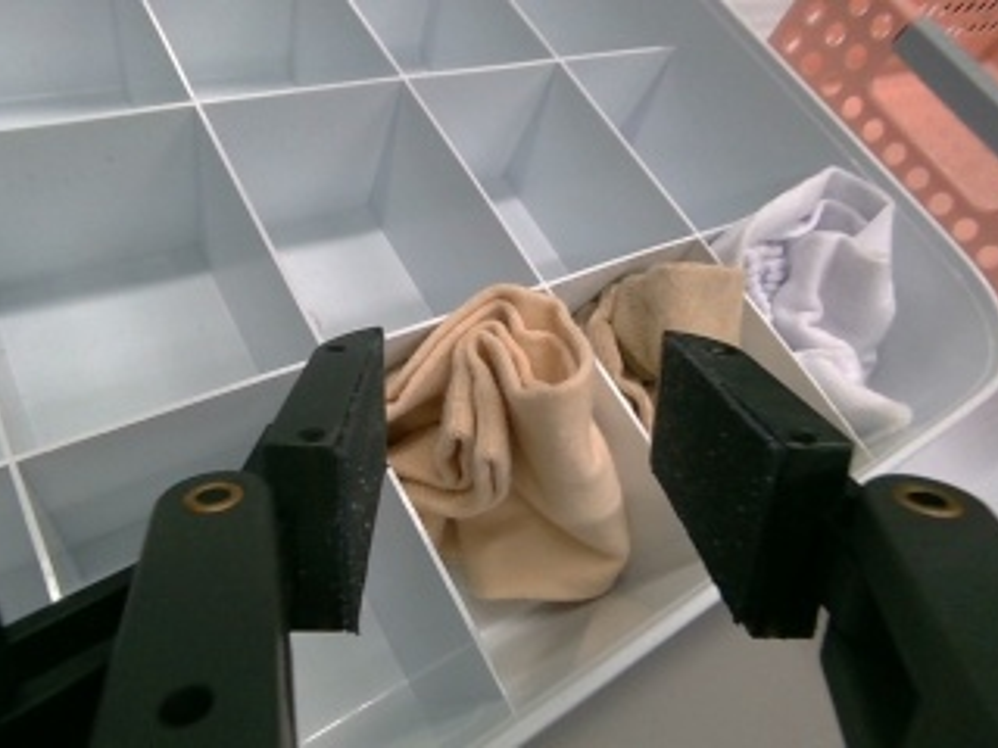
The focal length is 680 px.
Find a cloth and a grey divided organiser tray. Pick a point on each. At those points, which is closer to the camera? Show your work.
Cloth: pixel (497, 456), depth ≈ 14.2 cm
Grey divided organiser tray: pixel (132, 191), depth ≈ 18.3 cm
Depths: 14.2 < 18.3
Answer: cloth
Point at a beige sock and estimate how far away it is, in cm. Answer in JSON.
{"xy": [681, 297], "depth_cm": 18.1}
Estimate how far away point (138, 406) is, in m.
0.185
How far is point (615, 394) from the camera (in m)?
0.166
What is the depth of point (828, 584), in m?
0.071
